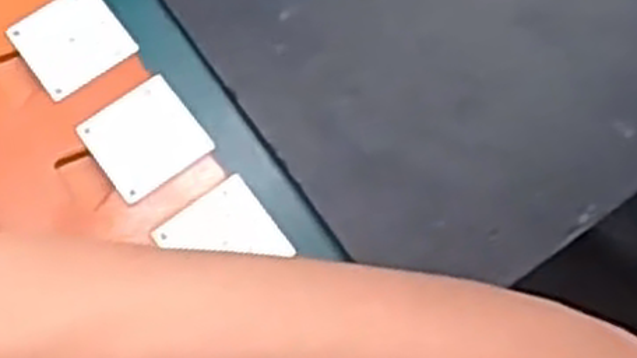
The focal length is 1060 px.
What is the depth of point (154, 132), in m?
0.487
